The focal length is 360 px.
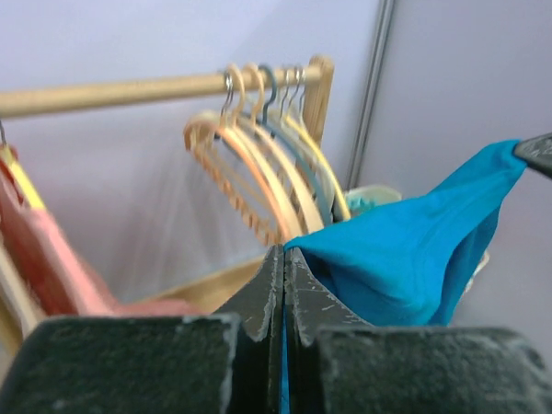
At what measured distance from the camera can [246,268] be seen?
3.089ft

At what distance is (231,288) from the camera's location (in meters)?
0.92

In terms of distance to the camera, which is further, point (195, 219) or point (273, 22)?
point (195, 219)

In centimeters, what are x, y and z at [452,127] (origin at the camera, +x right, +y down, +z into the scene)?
(40.8, -18.4, 81.8)

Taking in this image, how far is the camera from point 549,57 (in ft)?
2.07

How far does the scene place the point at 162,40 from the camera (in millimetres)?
648

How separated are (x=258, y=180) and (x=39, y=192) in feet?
1.53

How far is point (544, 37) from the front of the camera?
24.81 inches

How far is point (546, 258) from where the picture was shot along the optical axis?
0.69 meters

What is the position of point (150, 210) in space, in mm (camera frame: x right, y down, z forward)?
(-285, 7, 823)

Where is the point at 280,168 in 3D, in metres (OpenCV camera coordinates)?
(0.006, -0.052, 0.493)

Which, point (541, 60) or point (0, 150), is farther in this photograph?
point (541, 60)

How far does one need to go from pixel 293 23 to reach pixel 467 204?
2.138ft

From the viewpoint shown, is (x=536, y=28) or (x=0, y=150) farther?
(x=536, y=28)

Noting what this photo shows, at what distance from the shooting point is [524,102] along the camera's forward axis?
68.0cm

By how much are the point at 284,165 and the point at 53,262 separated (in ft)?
0.94

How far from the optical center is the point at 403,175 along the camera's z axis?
968 millimetres

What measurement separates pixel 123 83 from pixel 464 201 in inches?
15.09

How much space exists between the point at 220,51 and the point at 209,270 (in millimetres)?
578

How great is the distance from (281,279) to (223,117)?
0.48m

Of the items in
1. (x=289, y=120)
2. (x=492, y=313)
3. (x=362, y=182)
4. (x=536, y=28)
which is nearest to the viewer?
(x=289, y=120)

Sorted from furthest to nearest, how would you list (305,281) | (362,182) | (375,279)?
1. (362,182)
2. (375,279)
3. (305,281)

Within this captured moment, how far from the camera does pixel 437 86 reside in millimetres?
824
